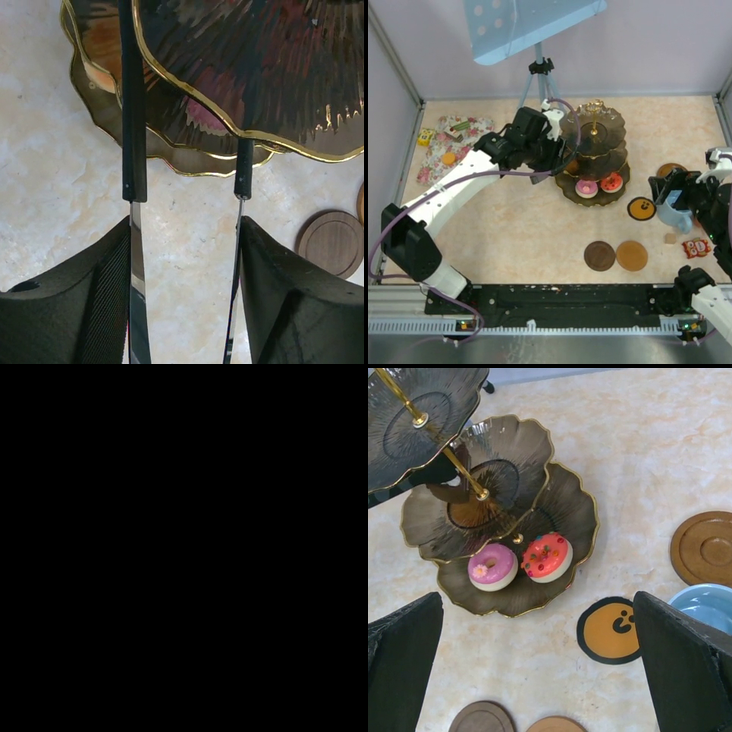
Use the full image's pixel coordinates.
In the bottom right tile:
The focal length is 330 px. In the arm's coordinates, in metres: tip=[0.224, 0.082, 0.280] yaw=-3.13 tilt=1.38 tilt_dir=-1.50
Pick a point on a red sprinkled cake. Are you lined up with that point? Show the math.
Red sprinkled cake: at (546, 557)
Spot straight below the gripper: (608, 678)
Offset right in the image ≈ -0.059 m
Offset up in the image ≈ 0.141 m
Image right, in the arm's axes = (cos(yaw), sin(yaw)) = (cos(-3.13), sin(-3.13)) = (-1.000, -0.012)
Image up, in the arm's axes = (-sin(yaw), cos(yaw)) = (0.012, -1.000)
Move = offset right · image right + offset up · image up = -0.059 · (-1.000, -0.012) + 0.141 · (0.012, -1.000) = (0.061, -0.140) m
Goal = tip + move = (0.224, 0.082) + (0.061, -0.140) = (0.285, -0.058) m
Length of the move = √(0.061² + (-0.140)²) = 0.153 m
Lined up (within 0.02 m)? 0.153 ≥ 0.02, so no
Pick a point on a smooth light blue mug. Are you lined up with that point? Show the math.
Smooth light blue mug: at (718, 612)
Spot straight below the gripper: (608, 678)
Offset right in the image ≈ 0.126 m
Offset up in the image ≈ 0.060 m
Image right, in the arm's axes = (cos(yaw), sin(yaw)) = (cos(-3.13), sin(-3.13)) = (-1.000, -0.012)
Image up, in the arm's axes = (-sin(yaw), cos(yaw)) = (0.012, -1.000)
Move = offset right · image right + offset up · image up = 0.126 · (-1.000, -0.012) + 0.060 · (0.012, -1.000) = (-0.125, -0.062) m
Goal = tip + move = (0.224, 0.082) + (-0.125, -0.062) = (0.099, 0.020) m
Length of the move = √((-0.125)² + (-0.062)²) = 0.140 m
Lined up (within 0.02 m)? 0.140 ≥ 0.02, so no
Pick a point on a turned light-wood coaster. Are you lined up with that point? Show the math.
Turned light-wood coaster: at (720, 550)
Spot straight below the gripper: (608, 678)
Offset right in the image ≈ 0.150 m
Offset up in the image ≈ 0.141 m
Image right, in the arm's axes = (cos(yaw), sin(yaw)) = (cos(-3.13), sin(-3.13)) = (-1.000, -0.012)
Image up, in the arm's axes = (-sin(yaw), cos(yaw)) = (0.012, -1.000)
Move = offset right · image right + offset up · image up = 0.150 · (-1.000, -0.012) + 0.141 · (0.012, -1.000) = (-0.148, -0.143) m
Goal = tip + move = (0.224, 0.082) + (-0.148, -0.143) = (0.076, -0.061) m
Length of the move = √((-0.148)² + (-0.143)²) = 0.206 m
Lined up (within 0.02 m)? 0.206 ≥ 0.02, so no
